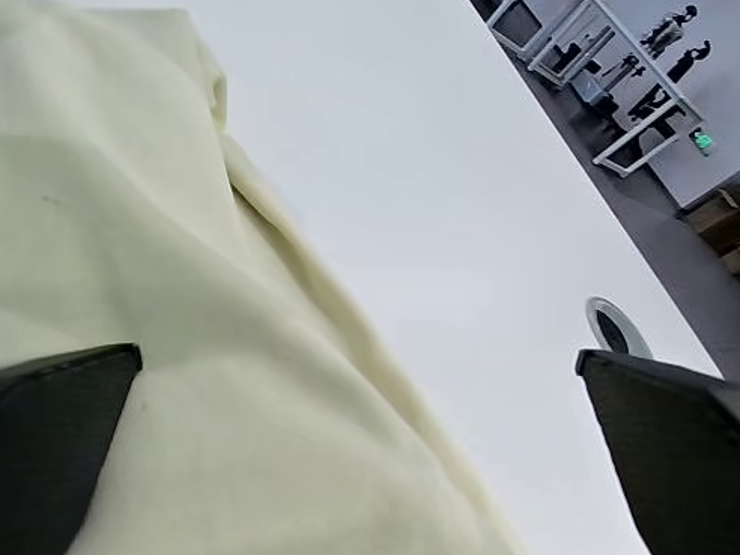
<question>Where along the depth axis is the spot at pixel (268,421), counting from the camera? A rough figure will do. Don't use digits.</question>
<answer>ten centimetres</answer>
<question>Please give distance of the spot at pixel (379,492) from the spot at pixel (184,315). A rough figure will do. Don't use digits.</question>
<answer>six centimetres</answer>
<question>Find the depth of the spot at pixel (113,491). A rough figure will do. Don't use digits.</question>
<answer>eight centimetres</answer>
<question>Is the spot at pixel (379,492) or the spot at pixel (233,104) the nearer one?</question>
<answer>the spot at pixel (379,492)</answer>
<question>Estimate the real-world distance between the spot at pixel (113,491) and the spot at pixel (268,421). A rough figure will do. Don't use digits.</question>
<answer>three centimetres</answer>
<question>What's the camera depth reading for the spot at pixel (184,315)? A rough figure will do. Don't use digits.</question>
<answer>ten centimetres</answer>
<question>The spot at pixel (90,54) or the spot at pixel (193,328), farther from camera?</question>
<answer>the spot at pixel (90,54)</answer>
